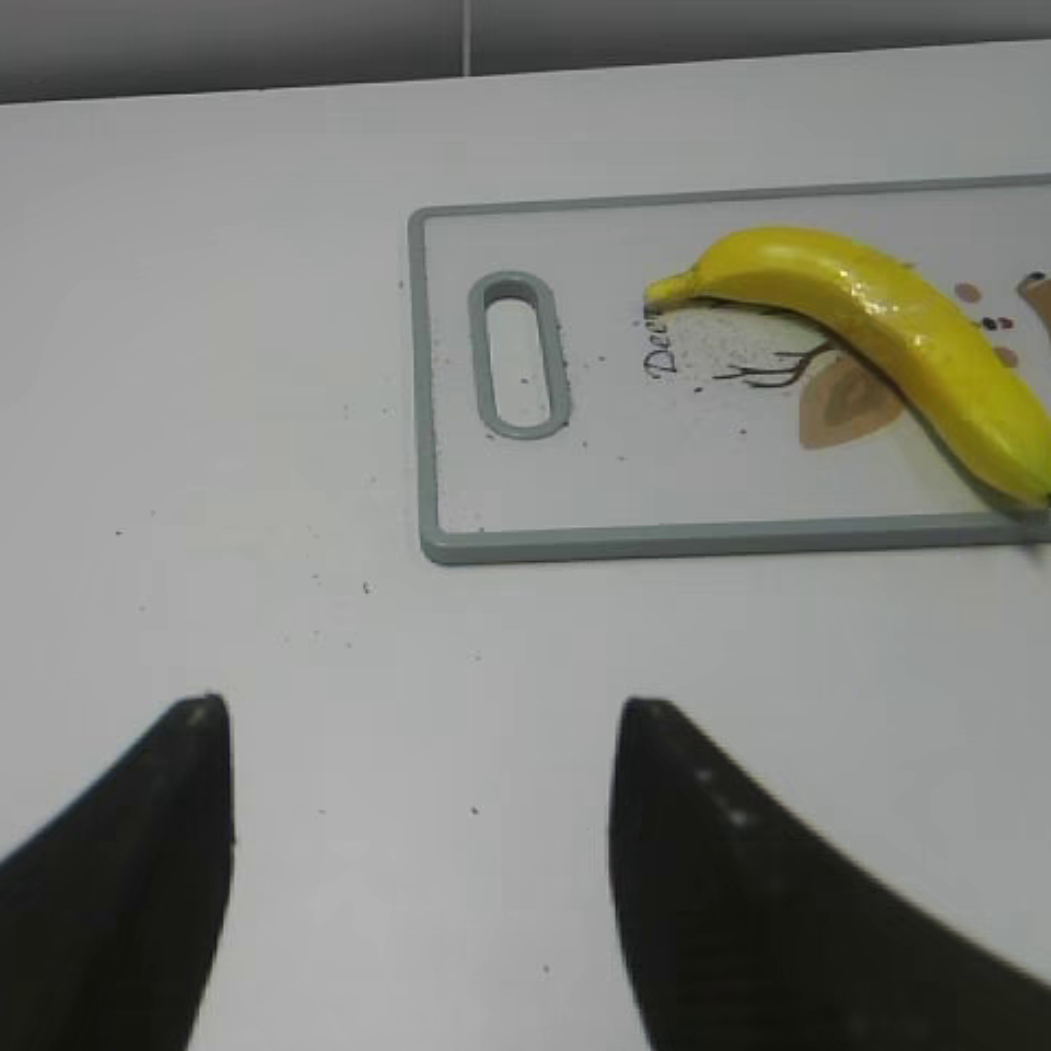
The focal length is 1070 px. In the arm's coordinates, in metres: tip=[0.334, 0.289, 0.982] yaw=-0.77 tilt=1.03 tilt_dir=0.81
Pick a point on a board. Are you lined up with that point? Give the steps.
Board: at (684, 469)
Spot straight below the gripper: below the picture
Error right in the picture: about 0.107 m
Error up in the picture: about 0.230 m
Picture right, in the arm's axes = (cos(yaw), sin(yaw)) = (cos(-0.77), sin(-0.77)) = (0.718, -0.696)
Picture up, in the arm's axes = (-sin(yaw), cos(yaw)) = (0.696, 0.718)
Move = error right * picture right + error up * picture up = 0.107 * (0.718, -0.696) + 0.230 * (0.696, 0.718) = (0.237, 0.091) m
Goal = tip + move = (0.334, 0.289) + (0.237, 0.091) = (0.571, 0.380) m
Distance to move = sqrt(0.237^2 + 0.091^2) = 0.254 m
Lined up (within 0.02 m)? 0.254 >= 0.02, so no
